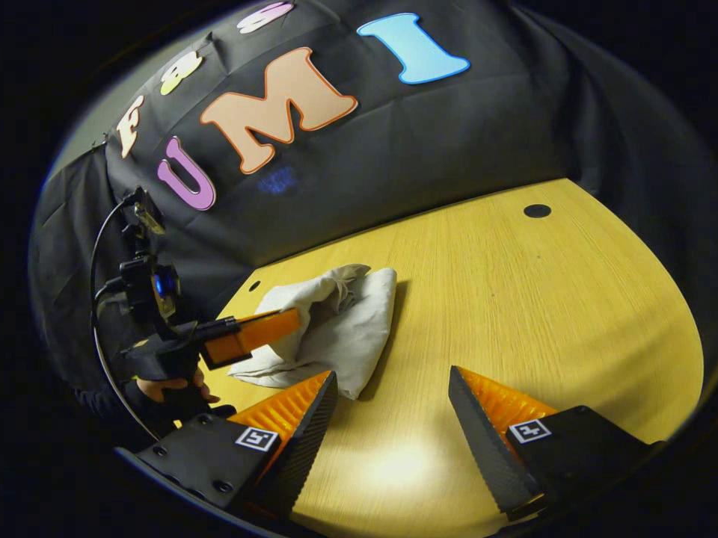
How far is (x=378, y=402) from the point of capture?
25.1 cm

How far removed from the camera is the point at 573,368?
15.2 cm

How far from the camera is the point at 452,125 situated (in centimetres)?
41.5

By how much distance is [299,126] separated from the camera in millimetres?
475

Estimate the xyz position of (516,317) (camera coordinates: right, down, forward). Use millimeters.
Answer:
(193, 68, 246)

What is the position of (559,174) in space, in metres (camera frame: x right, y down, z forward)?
(0.512, -0.292, 0.417)

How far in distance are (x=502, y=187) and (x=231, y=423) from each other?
0.675 metres

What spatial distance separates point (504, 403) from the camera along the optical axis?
3.35 inches

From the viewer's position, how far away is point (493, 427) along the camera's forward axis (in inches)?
2.69

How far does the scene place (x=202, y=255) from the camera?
2.732ft

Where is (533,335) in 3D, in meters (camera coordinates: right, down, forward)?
(0.198, 0.087, 0.213)

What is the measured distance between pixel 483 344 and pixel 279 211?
645 mm

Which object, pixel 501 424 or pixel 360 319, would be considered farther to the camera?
pixel 360 319

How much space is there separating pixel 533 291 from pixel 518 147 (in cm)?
41.6

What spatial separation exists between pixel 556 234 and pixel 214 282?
1178 mm

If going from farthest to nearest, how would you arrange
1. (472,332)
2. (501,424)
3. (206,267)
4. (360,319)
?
(206,267), (360,319), (472,332), (501,424)

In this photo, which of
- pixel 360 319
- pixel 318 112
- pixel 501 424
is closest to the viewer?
pixel 501 424

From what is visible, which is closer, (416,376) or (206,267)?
(416,376)

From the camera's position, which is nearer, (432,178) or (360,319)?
(360,319)

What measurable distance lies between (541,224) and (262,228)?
75.0 centimetres

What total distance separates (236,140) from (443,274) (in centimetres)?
63.7

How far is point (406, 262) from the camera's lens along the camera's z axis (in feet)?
1.536

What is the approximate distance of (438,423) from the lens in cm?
19.2
